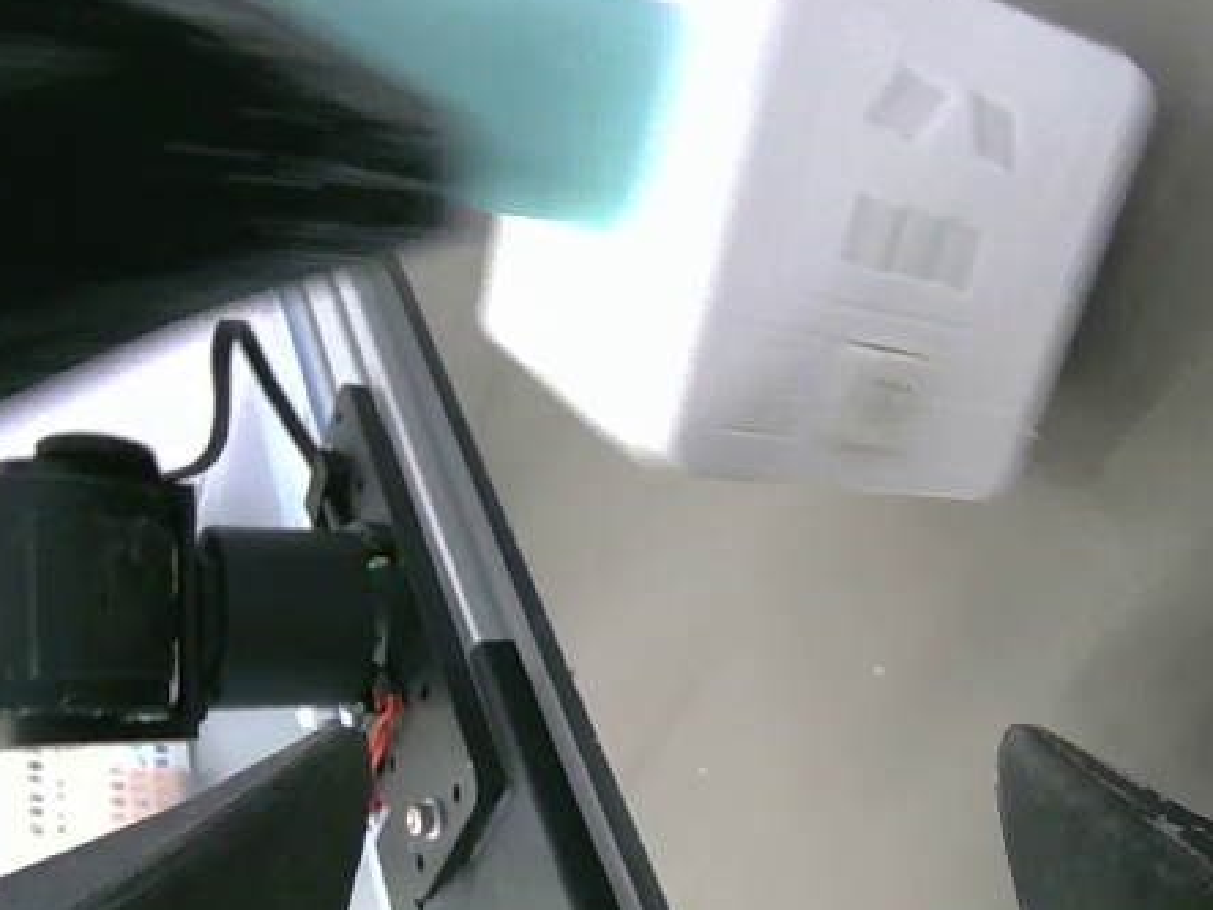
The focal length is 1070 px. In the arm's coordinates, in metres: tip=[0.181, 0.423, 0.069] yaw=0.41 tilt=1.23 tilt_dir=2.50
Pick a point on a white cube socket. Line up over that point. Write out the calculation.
White cube socket: at (834, 293)
Going straight down, the gripper lands at: (954, 738)
Gap right in the picture: about 0.032 m, ignoring height (the point only appears left of the landing spot because of the viewpoint)
Gap up in the picture: about 0.056 m
Picture right, in the arm's axes = (cos(yaw), sin(yaw)) = (cos(0.41), sin(0.41)) = (0.917, 0.399)
Picture up, in the arm's axes = (-sin(yaw), cos(yaw)) = (-0.399, 0.917)
Move = gap right * picture right + gap up * picture up = 0.032 * (0.917, 0.399) + 0.056 * (-0.399, 0.917) = (0.007, 0.064) m
Goal = tip + move = (0.181, 0.423) + (0.007, 0.064) = (0.188, 0.487) m
Distance to move = sqrt(0.007^2 + 0.064^2) = 0.064 m
Lined up before moving (within 0.02 m)? 0.064 >= 0.02, so no
